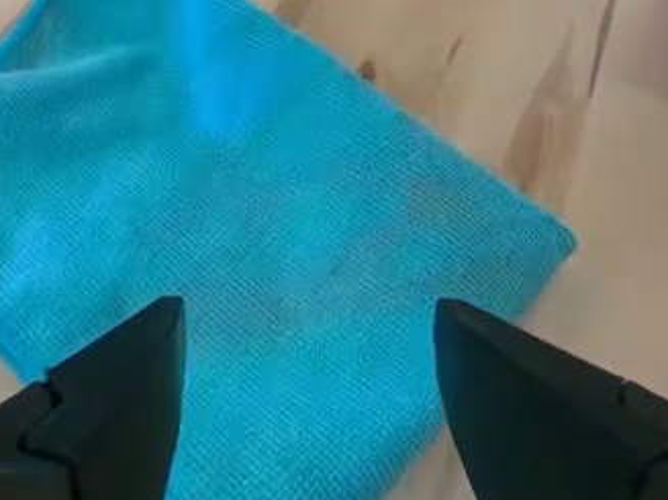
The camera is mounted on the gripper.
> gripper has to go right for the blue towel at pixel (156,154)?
No.
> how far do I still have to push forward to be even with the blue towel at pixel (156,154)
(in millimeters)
Approximately 124 mm.
